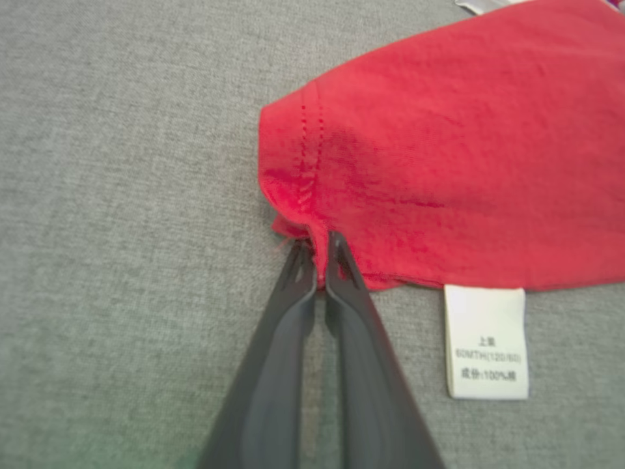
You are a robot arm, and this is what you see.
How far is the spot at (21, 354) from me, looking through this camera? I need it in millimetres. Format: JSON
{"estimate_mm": 71}

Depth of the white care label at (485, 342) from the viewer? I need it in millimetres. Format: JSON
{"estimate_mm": 96}

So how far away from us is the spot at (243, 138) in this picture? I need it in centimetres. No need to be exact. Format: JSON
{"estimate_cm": 11}

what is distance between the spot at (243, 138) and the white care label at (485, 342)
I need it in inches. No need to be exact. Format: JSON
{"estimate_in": 4}

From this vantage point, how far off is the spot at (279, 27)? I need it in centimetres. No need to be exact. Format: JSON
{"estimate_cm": 14}

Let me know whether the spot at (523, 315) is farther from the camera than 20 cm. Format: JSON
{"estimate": false}

